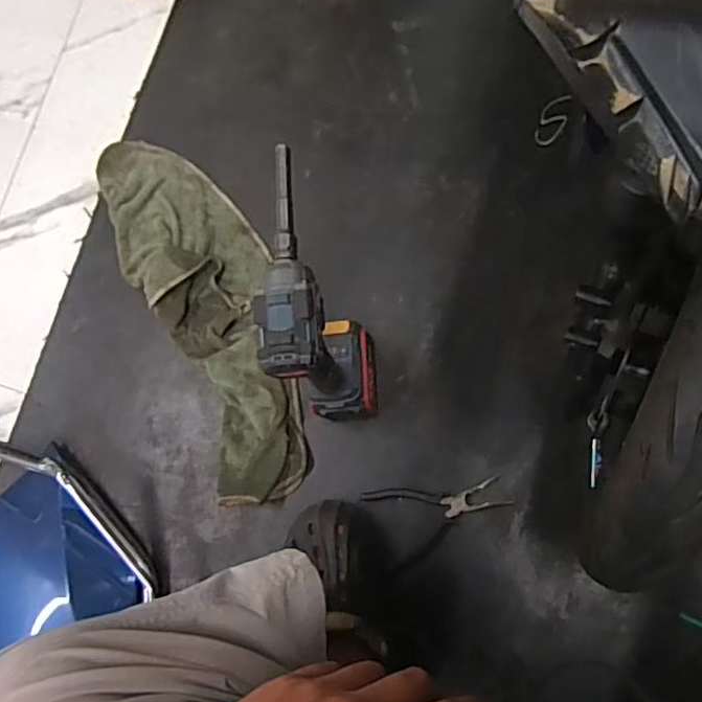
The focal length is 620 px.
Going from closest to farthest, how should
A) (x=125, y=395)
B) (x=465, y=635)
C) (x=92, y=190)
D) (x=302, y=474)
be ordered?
(x=465, y=635) < (x=302, y=474) < (x=125, y=395) < (x=92, y=190)

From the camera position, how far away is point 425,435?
0.816 metres

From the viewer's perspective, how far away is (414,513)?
0.784 meters

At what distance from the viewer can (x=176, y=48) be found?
1.064 metres

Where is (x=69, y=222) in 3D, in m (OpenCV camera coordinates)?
(-0.420, -0.183, 1.035)

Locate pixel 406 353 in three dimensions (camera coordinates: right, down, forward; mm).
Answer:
(80, 8, 854)

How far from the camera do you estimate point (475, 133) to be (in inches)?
36.01

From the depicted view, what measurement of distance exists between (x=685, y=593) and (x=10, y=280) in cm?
106.3

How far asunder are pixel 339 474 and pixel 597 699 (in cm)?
43.2

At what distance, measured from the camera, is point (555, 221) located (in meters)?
0.837

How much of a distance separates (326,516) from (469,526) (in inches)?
7.30

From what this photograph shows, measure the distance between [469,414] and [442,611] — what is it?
0.261 m

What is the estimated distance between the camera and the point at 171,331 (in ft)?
3.034

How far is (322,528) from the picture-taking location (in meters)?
0.748

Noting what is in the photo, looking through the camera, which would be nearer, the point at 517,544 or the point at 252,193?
the point at 517,544

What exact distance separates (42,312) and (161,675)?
2.461 feet

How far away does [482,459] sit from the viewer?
788 mm

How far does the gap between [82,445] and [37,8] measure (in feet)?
2.359

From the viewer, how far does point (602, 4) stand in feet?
0.851

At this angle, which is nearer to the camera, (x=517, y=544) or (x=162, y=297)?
(x=517, y=544)

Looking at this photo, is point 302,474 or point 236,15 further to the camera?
point 236,15

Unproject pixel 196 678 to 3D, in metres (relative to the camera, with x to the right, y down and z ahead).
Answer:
(-0.103, 0.220, 0.397)

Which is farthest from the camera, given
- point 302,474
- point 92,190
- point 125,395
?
point 92,190
